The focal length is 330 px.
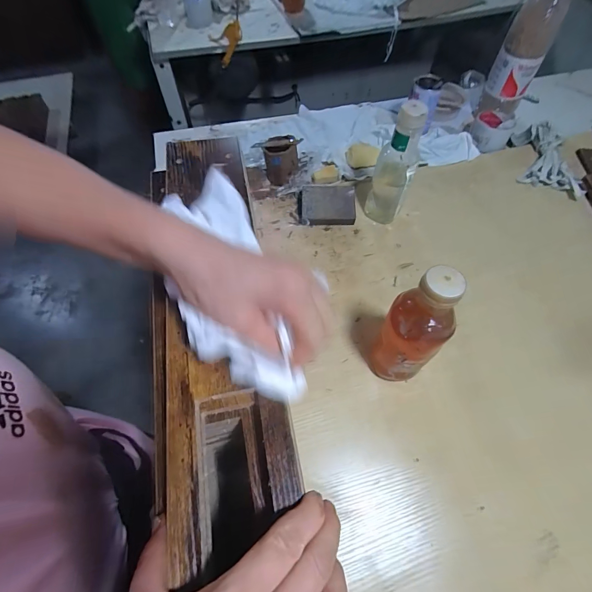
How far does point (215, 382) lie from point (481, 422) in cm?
38.0

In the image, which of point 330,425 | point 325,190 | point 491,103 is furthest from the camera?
point 491,103

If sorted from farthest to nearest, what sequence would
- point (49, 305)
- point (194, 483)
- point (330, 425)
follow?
point (49, 305) > point (330, 425) > point (194, 483)

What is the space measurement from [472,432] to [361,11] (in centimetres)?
126.7

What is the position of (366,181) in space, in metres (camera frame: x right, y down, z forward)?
(0.145, -0.235, 0.679)

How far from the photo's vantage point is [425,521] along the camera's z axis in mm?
385

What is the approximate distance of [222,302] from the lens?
21.9 centimetres

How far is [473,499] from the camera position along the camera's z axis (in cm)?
39.7

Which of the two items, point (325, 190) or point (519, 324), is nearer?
point (519, 324)

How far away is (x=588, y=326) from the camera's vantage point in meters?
0.50

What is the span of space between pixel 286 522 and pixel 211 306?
0.450 ft

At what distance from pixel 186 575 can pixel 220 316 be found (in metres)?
0.15

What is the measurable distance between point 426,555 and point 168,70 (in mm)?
1298

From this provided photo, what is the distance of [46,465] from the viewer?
7.64 inches

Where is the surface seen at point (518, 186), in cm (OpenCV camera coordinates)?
(45.0, -22.2, 66.8)

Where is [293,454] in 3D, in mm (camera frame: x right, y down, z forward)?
(-2, 107, 223)

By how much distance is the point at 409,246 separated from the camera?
1.940 feet

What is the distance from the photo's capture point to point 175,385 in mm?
245

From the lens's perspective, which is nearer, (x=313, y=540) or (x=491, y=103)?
(x=313, y=540)

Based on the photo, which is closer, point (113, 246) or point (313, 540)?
point (313, 540)

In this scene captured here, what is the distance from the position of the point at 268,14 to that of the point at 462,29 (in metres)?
0.74

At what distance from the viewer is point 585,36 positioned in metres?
1.13

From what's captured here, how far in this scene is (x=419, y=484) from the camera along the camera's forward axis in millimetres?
403
